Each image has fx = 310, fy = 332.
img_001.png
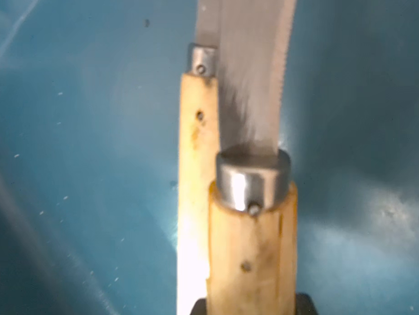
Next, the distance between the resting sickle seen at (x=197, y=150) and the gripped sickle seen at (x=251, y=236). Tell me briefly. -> Looks like 36 mm.
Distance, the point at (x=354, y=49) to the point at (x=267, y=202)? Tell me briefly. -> I get 60 mm.
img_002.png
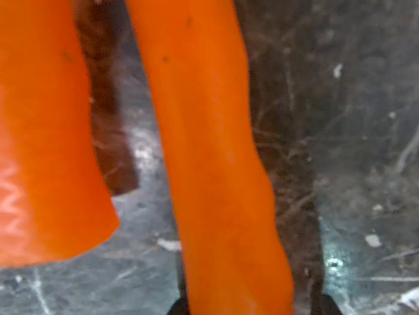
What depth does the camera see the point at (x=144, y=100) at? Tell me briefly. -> Depth: 69 mm.
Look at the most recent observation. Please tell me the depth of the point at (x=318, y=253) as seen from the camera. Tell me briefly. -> Approximately 87 mm.
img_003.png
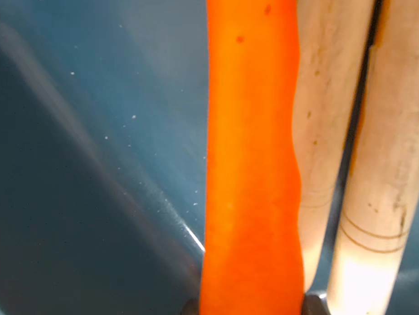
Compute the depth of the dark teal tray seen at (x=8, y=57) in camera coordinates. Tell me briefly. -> It's roughly 146 mm from the lens.
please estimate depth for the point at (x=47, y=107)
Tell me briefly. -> That's 152 mm.
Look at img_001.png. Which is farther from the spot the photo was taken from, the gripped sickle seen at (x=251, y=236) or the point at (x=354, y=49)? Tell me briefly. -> The point at (x=354, y=49) is the more distant one.
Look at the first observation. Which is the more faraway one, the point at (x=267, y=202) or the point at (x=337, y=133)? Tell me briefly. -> It's the point at (x=337, y=133).
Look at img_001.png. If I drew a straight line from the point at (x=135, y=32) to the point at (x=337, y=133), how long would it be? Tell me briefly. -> It's about 85 mm.
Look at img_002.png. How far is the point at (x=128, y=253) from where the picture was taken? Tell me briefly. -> Depth: 93 mm.
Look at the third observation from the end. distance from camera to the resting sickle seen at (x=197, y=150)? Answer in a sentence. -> The camera is 94 mm from the resting sickle seen at (x=197, y=150).
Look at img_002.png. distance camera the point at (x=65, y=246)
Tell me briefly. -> Approximately 69 mm.
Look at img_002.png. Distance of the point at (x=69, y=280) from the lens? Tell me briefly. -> Depth: 100 mm.
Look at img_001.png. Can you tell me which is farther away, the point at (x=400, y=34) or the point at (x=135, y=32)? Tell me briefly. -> The point at (x=135, y=32).
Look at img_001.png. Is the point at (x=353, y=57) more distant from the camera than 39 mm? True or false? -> true
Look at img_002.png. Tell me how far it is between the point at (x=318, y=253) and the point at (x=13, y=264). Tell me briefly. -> About 74 mm.
